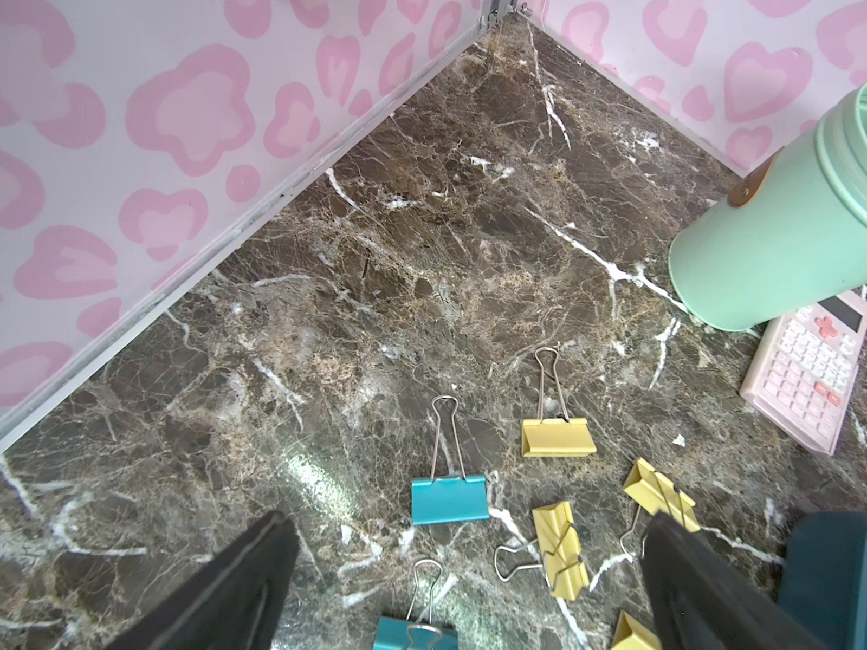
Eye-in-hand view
State the distance between the gripper fingertips and the teal clip at [447, 497].

15.8 cm.

What is the Euclidean distance from the gripper fingertips to the yellow binder clip at [556, 436]?

18.5 cm.

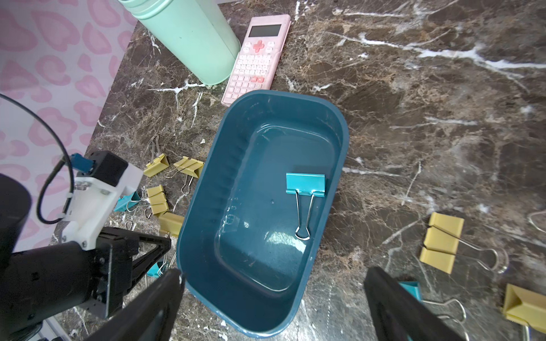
State the distance between the gripper fingertips and the teal clip at [124, 204].

39.4 cm.

What is the Euclidean distance from the gripper fingertips to the yellow binder clip at [158, 165]?

34.7 cm.

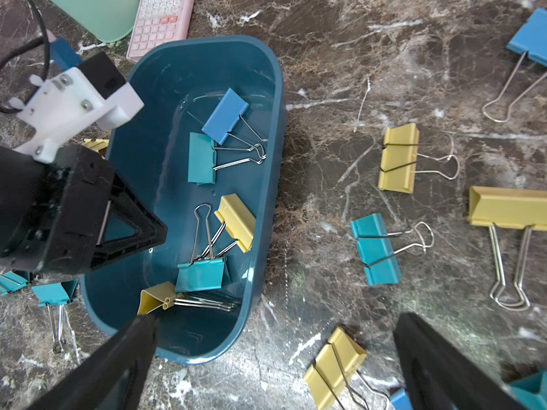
State the distance between the gripper fingertips and the yellow binder clip at [524, 210].

19.8 cm.

What is the Euclidean distance from the gripper fingertips to the blue clip at [539, 390]?

19.6 cm.

